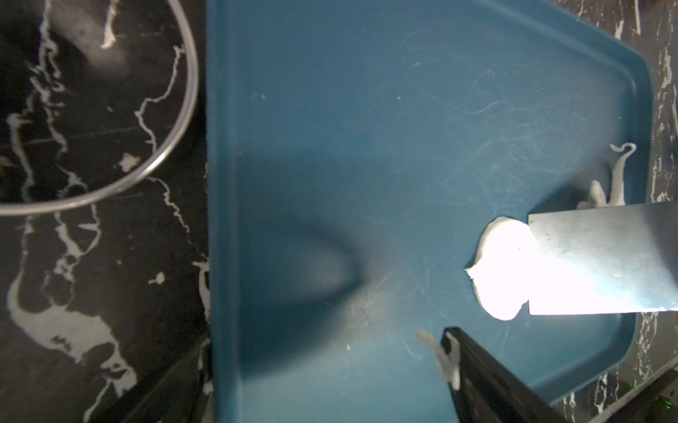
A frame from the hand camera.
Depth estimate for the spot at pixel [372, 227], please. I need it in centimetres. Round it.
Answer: 12
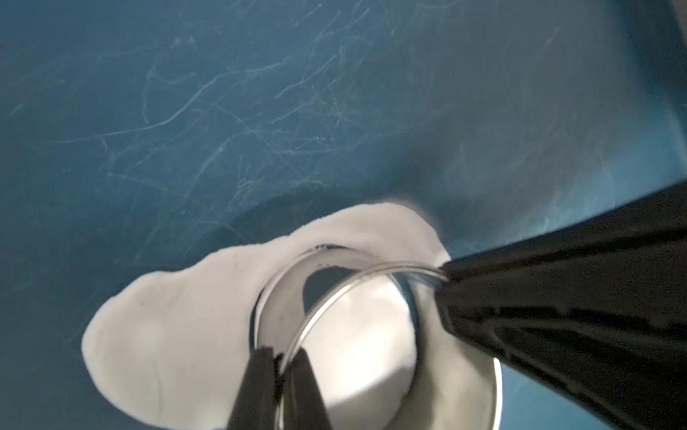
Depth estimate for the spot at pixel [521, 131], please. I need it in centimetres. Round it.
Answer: 15
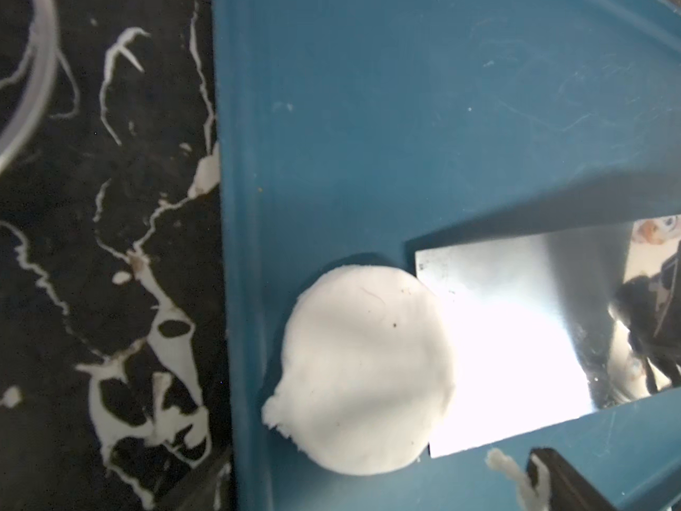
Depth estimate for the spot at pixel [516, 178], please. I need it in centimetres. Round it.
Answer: 14
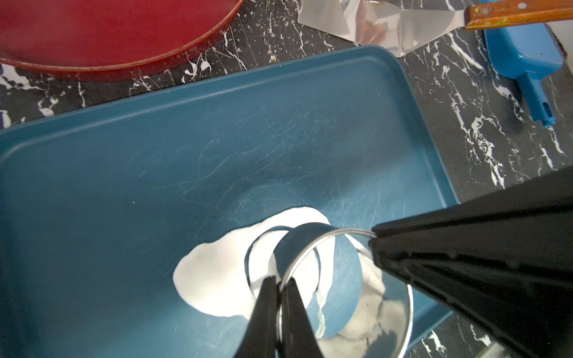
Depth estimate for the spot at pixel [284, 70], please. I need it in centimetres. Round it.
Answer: 20
